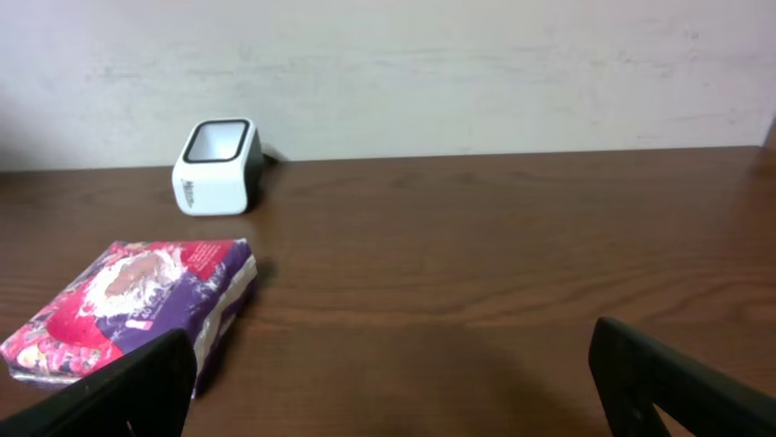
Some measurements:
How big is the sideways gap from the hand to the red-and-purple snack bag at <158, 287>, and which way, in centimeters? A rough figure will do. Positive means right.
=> -16
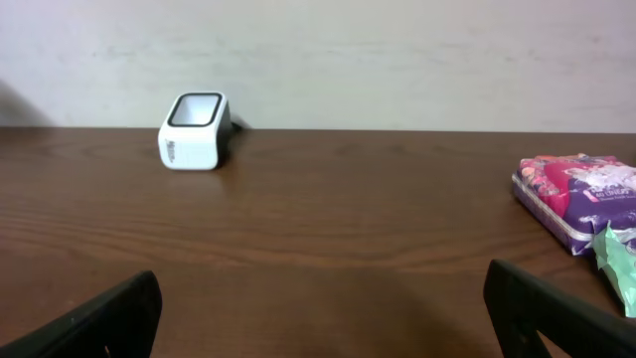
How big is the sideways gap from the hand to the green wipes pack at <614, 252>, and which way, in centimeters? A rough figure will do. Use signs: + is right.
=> 26
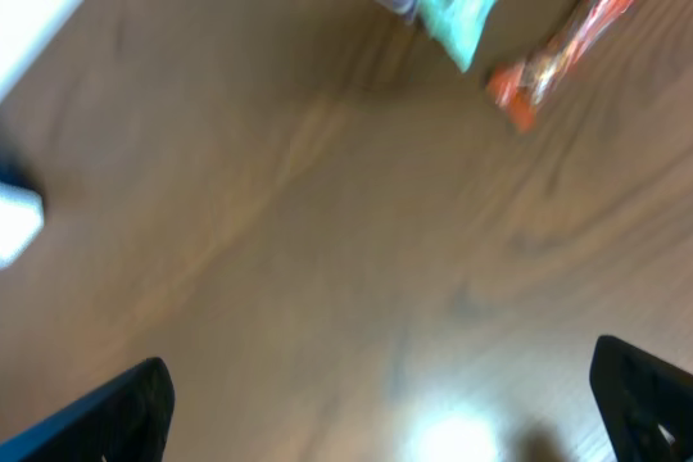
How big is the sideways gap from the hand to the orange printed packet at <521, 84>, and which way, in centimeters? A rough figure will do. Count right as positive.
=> 13
